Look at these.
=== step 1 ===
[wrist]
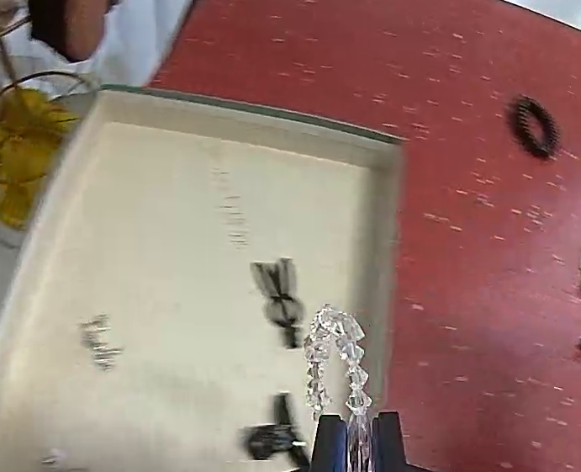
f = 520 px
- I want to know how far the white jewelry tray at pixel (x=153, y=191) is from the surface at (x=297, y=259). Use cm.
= 10.4
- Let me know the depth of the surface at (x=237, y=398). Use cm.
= 26.7
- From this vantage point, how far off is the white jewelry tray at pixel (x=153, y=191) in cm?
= 32.8
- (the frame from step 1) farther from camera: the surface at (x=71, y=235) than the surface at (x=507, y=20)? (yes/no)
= no
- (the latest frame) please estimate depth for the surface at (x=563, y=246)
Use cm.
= 34.4
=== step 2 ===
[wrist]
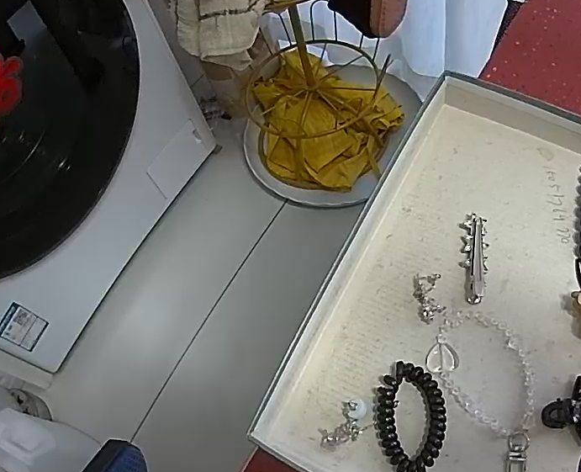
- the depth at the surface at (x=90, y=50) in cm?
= 70.8
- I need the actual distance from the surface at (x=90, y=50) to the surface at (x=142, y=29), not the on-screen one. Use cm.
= 12.0
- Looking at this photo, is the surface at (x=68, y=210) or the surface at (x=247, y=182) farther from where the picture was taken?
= surface at (x=247, y=182)
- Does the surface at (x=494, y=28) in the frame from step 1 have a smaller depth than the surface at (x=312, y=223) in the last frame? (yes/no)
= yes
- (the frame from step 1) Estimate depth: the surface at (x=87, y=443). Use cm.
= 24.6
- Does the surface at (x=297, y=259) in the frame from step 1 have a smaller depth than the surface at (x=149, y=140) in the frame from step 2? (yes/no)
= yes
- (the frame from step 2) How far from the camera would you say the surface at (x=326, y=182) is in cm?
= 101.4
